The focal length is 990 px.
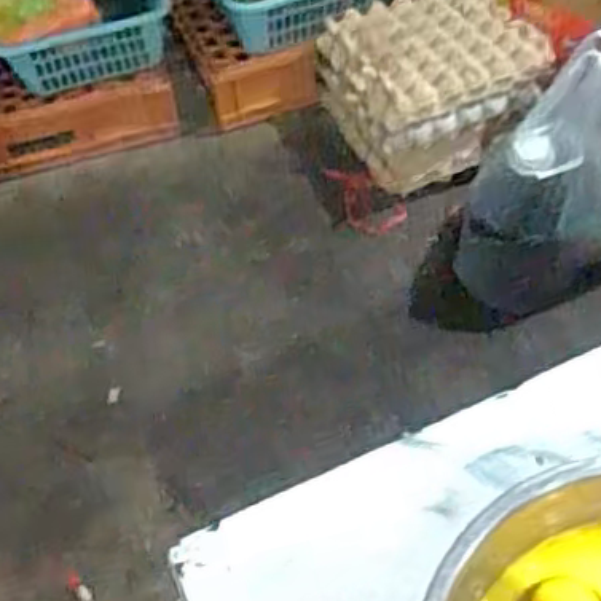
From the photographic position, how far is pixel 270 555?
567mm

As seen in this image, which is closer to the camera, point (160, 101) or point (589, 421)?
point (589, 421)

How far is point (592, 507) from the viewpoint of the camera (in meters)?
0.527

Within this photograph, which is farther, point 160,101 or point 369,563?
point 160,101

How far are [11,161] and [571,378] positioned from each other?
1.269 meters

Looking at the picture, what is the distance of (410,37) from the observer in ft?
5.399

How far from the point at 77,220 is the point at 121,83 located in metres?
0.252

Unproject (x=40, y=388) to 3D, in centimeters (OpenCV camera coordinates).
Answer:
(-40.3, 13.6, 154.2)

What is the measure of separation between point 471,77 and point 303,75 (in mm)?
348

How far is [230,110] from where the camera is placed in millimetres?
1787

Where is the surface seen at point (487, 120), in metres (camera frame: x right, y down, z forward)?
(0.301, -0.291, 1.592)

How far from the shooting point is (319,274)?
5.507 ft

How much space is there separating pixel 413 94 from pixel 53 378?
0.723 m

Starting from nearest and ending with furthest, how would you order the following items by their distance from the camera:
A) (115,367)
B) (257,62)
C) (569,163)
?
(569,163) → (115,367) → (257,62)

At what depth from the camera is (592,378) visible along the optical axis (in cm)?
61.6

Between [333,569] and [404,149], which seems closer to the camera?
[333,569]

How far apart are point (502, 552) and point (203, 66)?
1394mm

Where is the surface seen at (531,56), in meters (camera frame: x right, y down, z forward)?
(0.373, -0.394, 1.589)

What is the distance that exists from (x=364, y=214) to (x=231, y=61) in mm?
376

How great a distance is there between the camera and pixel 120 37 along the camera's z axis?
1636 mm

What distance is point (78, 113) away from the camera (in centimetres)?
169.9

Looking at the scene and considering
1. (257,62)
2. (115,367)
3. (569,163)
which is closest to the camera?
(569,163)

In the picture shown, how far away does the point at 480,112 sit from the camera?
1.584m
